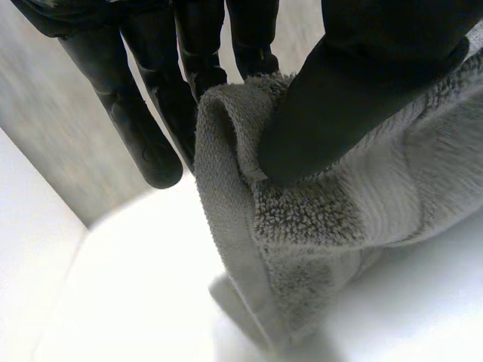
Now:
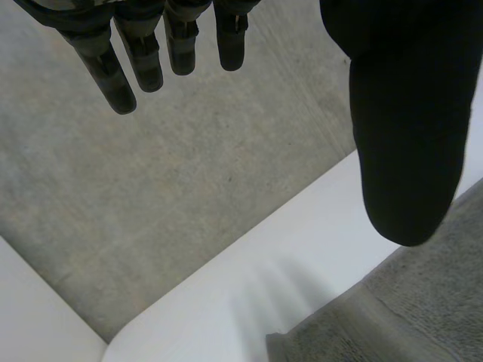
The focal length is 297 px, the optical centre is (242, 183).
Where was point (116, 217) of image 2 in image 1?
[101, 139]
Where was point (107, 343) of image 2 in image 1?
[87, 227]
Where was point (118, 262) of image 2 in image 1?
[100, 173]
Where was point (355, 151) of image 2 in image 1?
hidden
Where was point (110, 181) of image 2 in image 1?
[99, 112]
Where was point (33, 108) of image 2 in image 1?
[41, 44]
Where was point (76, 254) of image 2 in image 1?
[68, 162]
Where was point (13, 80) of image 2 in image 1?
[25, 17]
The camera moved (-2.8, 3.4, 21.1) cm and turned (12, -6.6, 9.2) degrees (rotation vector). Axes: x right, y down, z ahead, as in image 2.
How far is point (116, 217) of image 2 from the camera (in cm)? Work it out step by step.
In image 1: (101, 139)
Lens distortion: small
Corrected for the turn = (101, 139) rotated by (-12, 6.6, -9.2) degrees = (141, 221)
Parallax in x = 141 - 116 = 25 px
Pixels from centre = 141 - 242 = -101 px
Depth = (focal length · move right - pixels from centre · move ahead) / parallax = (297 · (-2.8) - (-101) · 21.1) / 25 = (-831.6 - (-2131.1)) / 25 = 1299.5 / 25 = 52.0 cm
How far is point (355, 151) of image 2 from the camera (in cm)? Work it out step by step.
In image 1: hidden, so can't triangulate
Depth ≈ 58.5 cm
